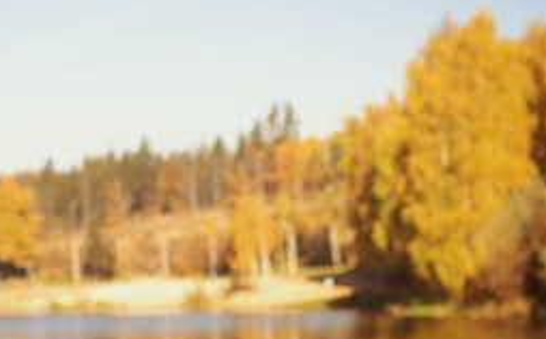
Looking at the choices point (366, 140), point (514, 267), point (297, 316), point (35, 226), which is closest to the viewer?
point (514, 267)

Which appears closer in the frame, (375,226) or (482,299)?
(482,299)

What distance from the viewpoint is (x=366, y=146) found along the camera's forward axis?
5662 centimetres

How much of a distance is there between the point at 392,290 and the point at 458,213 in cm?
1241

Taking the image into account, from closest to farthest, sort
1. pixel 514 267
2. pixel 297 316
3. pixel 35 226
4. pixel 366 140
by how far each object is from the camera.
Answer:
1. pixel 514 267
2. pixel 297 316
3. pixel 366 140
4. pixel 35 226

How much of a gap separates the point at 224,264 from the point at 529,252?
39.5m

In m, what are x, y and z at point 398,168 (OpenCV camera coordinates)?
(4.40, -0.04, 45.27)

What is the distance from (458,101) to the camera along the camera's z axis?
41.3 m

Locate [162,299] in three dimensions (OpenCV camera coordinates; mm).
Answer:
(-5150, 6052, 58850)

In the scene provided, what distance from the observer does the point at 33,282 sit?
7287cm

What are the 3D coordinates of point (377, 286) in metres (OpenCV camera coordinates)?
(4.31, 4.89, 53.71)

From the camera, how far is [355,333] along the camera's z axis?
3249cm

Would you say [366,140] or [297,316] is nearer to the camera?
[297,316]

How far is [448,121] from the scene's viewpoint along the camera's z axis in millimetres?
41681

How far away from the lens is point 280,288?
5669 cm

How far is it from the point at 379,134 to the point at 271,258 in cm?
2432

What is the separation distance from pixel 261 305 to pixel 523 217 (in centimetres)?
1978

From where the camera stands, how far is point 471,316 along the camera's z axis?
1517 inches

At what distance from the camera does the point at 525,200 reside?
38.3 meters

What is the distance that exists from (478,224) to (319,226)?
36844mm

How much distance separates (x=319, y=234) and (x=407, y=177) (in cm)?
3308

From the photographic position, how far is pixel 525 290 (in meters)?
37.6
